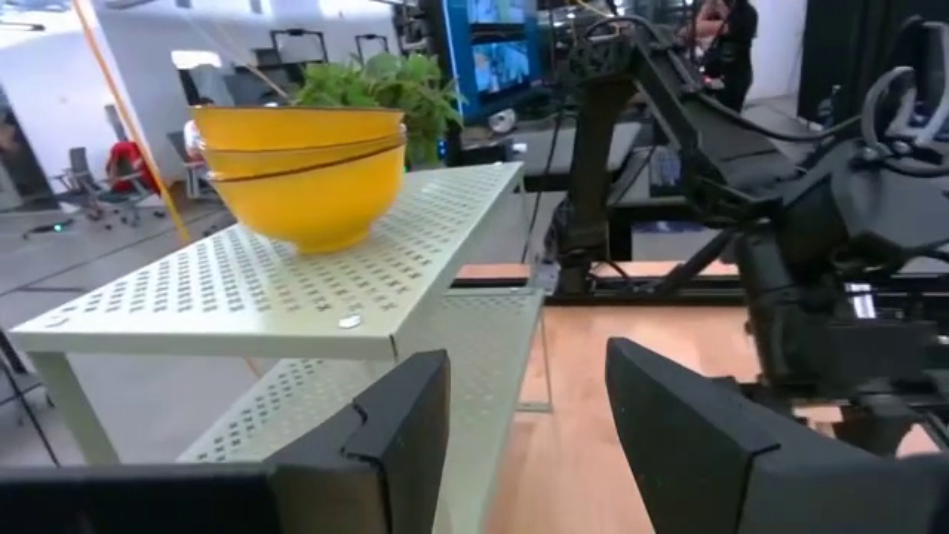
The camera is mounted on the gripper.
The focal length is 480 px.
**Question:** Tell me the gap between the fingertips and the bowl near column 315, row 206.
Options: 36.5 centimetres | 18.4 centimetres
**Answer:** 18.4 centimetres

